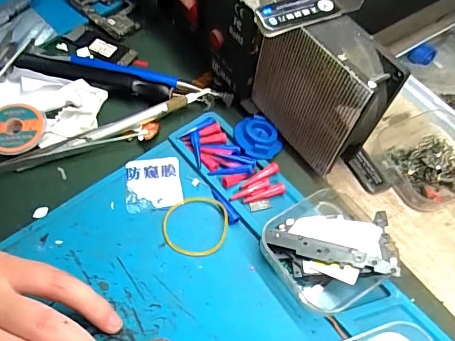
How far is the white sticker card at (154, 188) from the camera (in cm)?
28.0
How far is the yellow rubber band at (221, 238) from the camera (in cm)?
26.5
